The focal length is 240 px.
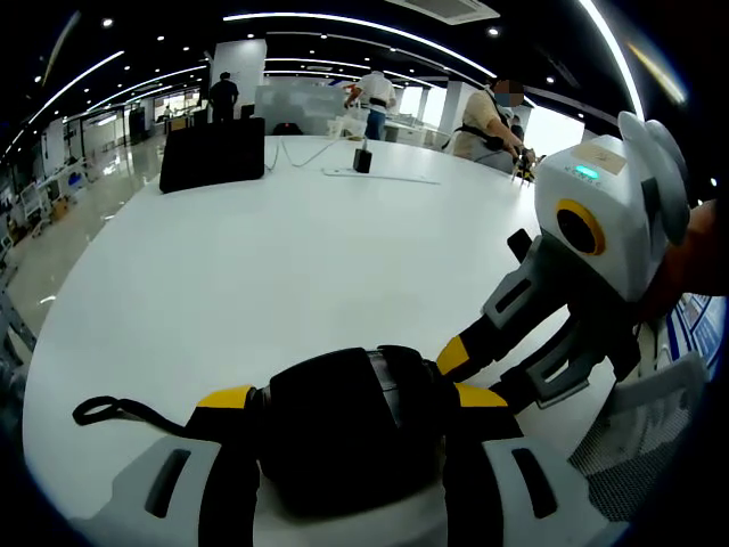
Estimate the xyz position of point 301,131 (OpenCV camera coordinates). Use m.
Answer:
(-0.271, -0.672, 0.951)

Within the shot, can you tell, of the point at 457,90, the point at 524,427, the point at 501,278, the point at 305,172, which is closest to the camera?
the point at 524,427

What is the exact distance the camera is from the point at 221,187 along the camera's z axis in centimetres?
37.7

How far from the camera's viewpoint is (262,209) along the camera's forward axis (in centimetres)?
32.6

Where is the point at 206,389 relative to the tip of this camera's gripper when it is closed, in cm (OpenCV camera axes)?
(-10.9, 1.9, 1.4)

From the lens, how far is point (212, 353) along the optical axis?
15.1 cm

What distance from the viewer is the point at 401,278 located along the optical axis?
25.2 centimetres

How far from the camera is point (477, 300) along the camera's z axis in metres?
0.246

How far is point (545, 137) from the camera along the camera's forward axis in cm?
354.6

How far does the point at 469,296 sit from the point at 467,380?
10.6 centimetres

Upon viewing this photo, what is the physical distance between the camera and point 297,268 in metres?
0.239

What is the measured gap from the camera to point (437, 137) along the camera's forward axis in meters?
4.737

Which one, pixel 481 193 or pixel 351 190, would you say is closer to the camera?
pixel 351 190

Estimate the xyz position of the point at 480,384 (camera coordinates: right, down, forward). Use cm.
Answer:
(9.8, 8.8, 16.6)

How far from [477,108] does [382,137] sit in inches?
77.36

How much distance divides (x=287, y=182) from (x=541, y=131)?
6177 mm

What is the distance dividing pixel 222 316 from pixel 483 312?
20.0 centimetres

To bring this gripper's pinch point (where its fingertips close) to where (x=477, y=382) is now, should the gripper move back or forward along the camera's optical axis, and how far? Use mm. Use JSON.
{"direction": "forward", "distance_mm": 52}

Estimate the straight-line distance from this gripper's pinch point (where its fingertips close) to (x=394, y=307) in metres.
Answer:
0.112

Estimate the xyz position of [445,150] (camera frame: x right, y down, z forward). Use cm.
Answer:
(58.6, -86.1, 141.8)

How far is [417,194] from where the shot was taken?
474 mm

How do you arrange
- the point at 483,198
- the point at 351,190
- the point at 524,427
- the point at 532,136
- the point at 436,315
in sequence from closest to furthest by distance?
the point at 524,427 → the point at 436,315 → the point at 351,190 → the point at 483,198 → the point at 532,136

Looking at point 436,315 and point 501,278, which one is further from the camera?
point 501,278

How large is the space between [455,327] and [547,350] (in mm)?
119

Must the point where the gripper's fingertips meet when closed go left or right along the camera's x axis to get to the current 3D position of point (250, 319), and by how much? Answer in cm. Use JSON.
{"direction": "left", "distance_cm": 9.4}

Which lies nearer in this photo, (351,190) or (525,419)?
(525,419)

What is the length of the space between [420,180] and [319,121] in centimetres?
71.0
